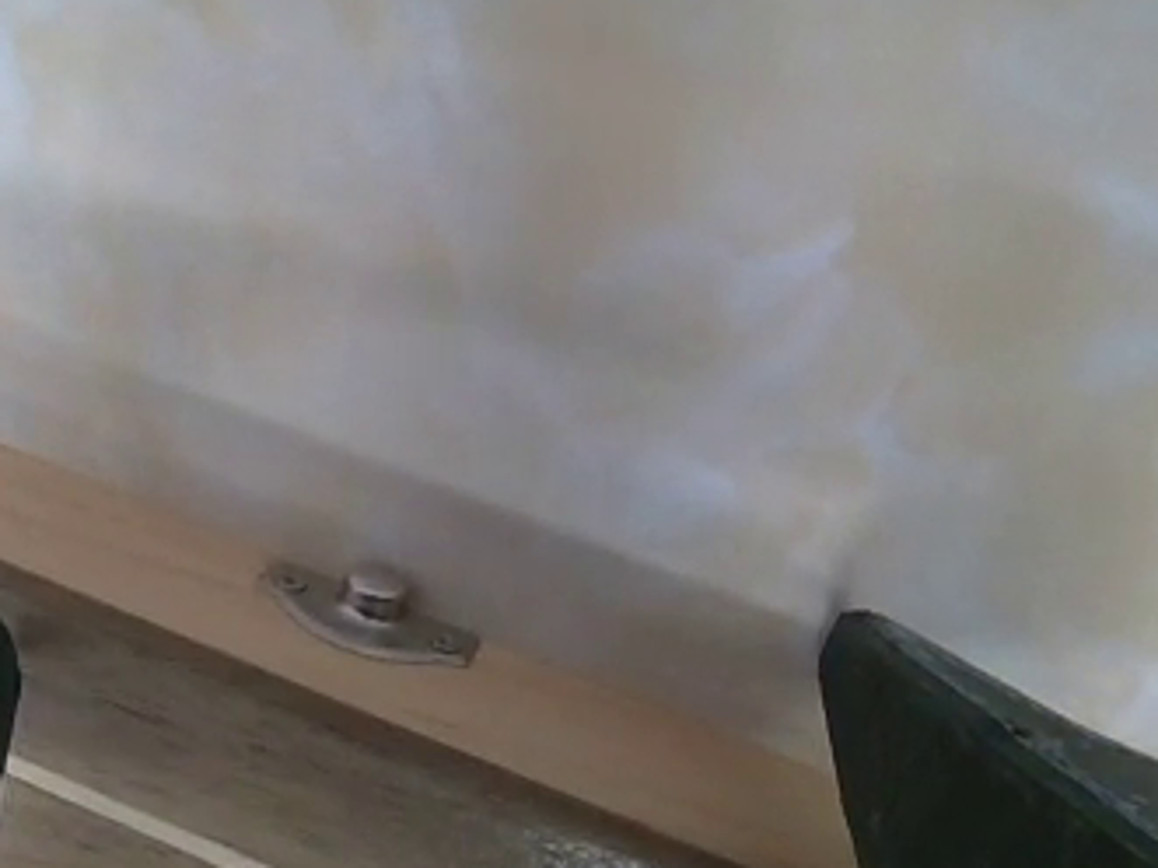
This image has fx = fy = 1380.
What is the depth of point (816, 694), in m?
0.15
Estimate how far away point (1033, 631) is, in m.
0.14
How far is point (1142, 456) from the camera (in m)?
0.13
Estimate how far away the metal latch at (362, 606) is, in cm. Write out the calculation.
Physical size ≈ 2.6 cm
Edges: (277, 564), (471, 661)
Size in the image = √((471 − 277)² + (661 − 564)²) = 217 px
Distance from the camera = focal length × physical size ÷ size in the image = 1380 × 2.6 ÷ 217 = 16.5 cm
